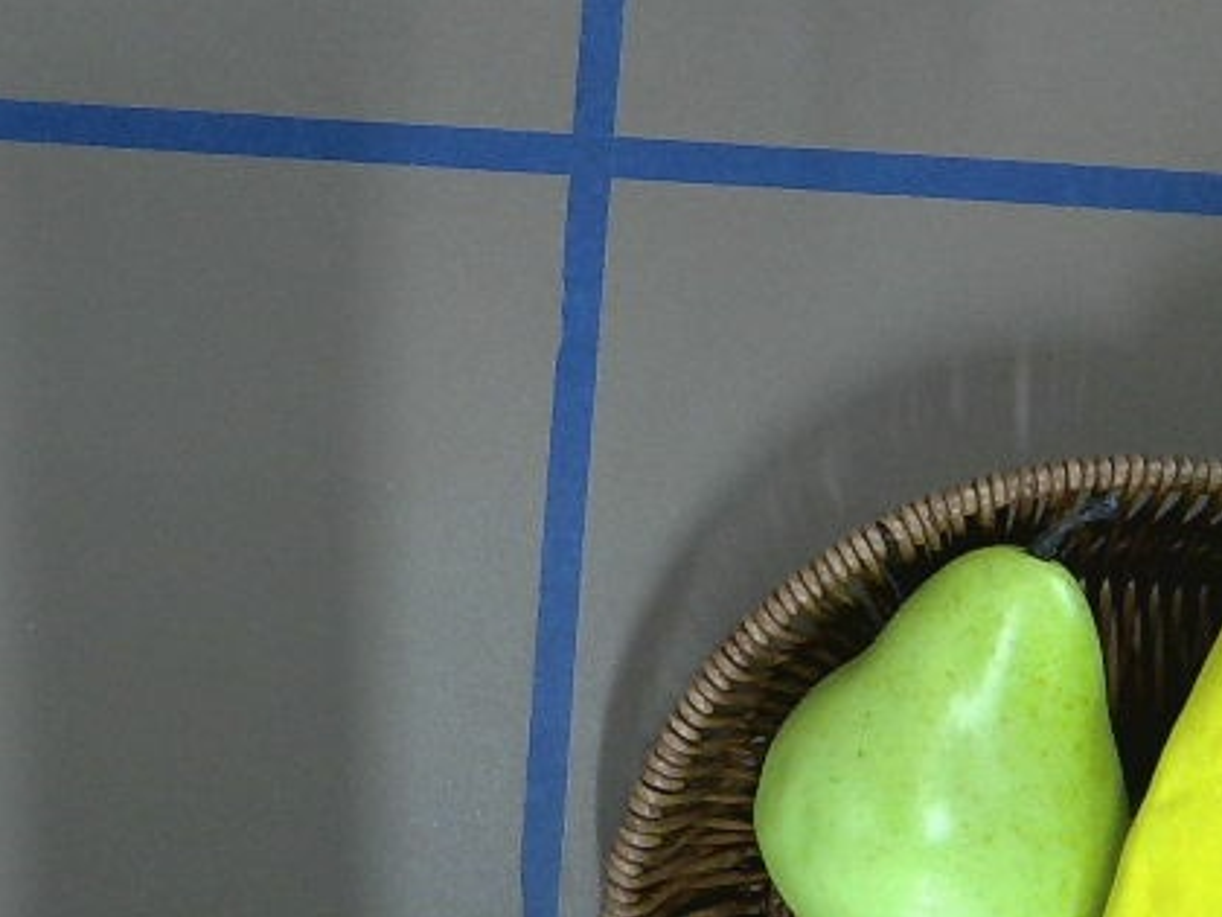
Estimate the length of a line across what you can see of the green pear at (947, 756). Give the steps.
Real size ≈ 7.0 cm
Edge pixels: (766, 756), (1118, 756)
Size in pixels = 1118 - 766 = 352 px
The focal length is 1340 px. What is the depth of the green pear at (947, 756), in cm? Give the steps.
Distance from the camera = focal length * real size / size in pixels = 1340 * 7.0 / 352 = 26.6 cm
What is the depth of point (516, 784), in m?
0.334
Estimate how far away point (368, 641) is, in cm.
33.3
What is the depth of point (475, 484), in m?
0.329
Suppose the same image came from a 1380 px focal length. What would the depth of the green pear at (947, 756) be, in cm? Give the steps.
Distance from the camera = focal length * real size / size in pixels = 1380 * 7.0 / 352 = 27.4 cm
